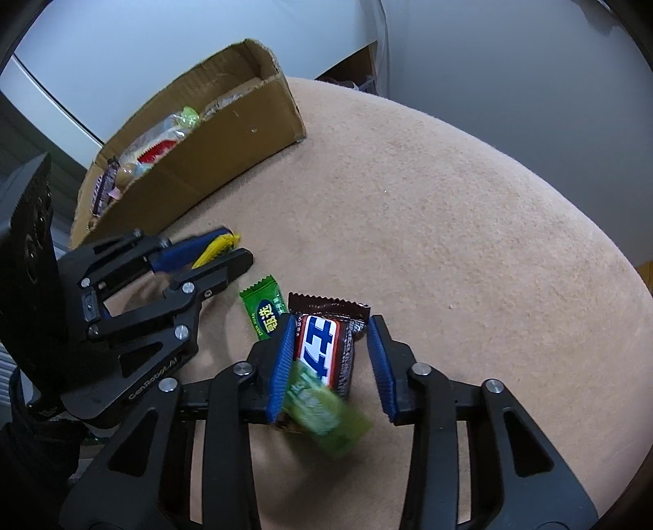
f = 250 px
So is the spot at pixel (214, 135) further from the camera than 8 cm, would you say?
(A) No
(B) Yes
B
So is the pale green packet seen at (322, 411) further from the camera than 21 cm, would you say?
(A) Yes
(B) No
B
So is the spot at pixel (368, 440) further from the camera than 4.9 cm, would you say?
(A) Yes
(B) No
A
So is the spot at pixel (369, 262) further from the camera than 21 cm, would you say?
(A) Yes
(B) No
B
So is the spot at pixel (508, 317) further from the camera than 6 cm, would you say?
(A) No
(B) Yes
B
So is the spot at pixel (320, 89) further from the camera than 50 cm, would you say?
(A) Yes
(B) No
B
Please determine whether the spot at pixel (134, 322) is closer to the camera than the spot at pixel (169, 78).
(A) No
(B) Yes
B
